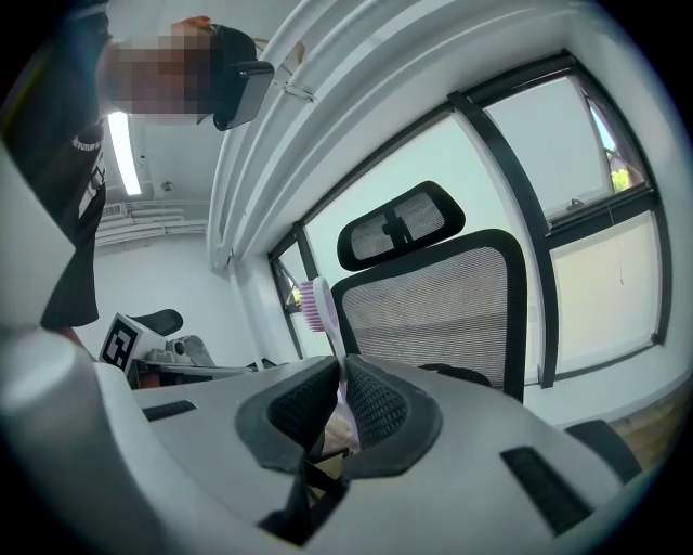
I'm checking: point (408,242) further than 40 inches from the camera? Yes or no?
No
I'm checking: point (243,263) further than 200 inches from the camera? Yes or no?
No
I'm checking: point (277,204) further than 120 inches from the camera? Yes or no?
No
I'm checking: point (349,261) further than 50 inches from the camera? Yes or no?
No
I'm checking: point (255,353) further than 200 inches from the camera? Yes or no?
No
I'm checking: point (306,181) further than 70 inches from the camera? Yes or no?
No
